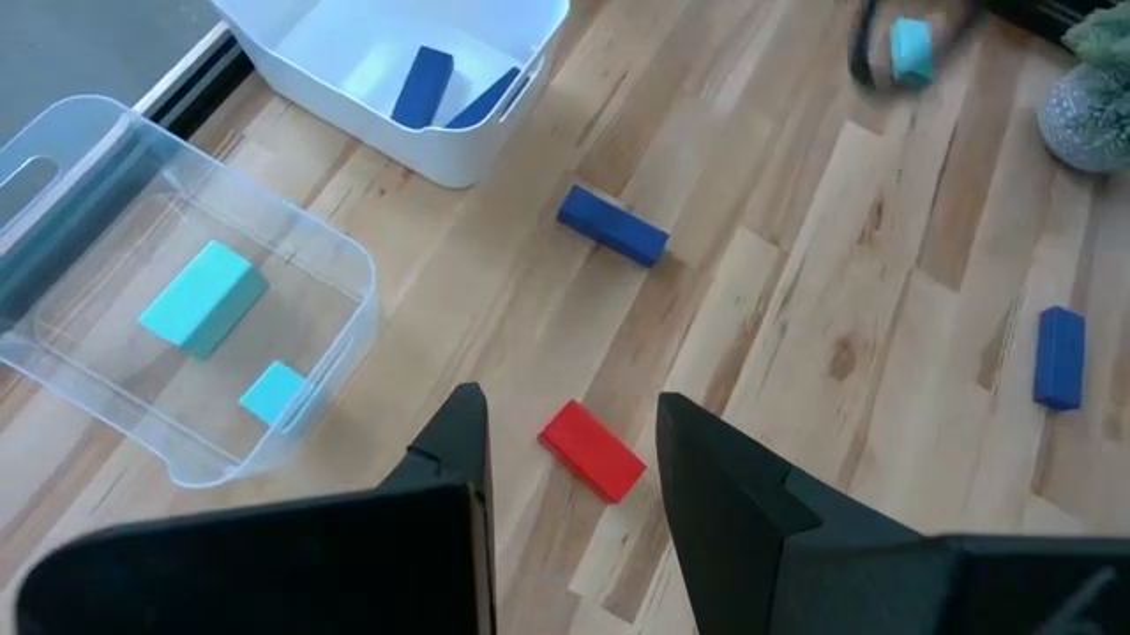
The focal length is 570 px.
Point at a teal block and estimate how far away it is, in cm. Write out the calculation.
Location: (195, 314)
Opposite edges: (170, 341), (241, 257)
Apparent size = √((241 − 170)² + (341 − 257)²) = 110 px
Real size ≈ 5.9 cm
Depth = focal length × real size / apparent size = 570 × 5.9 / 110 = 30.6 cm
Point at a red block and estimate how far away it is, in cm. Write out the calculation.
Location: (578, 440)
Opposite edges: (555, 418), (630, 488)
Apparent size = √((630 − 555)² + (488 − 418)²) = 103 px
Real size ≈ 6.0 cm
Depth = focal length × real size / apparent size = 570 × 6.0 / 103 = 33.2 cm
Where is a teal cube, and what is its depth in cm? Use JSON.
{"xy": [911, 59], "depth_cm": 48.7}
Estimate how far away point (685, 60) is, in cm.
46.8
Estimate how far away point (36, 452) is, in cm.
31.6
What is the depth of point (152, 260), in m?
0.356
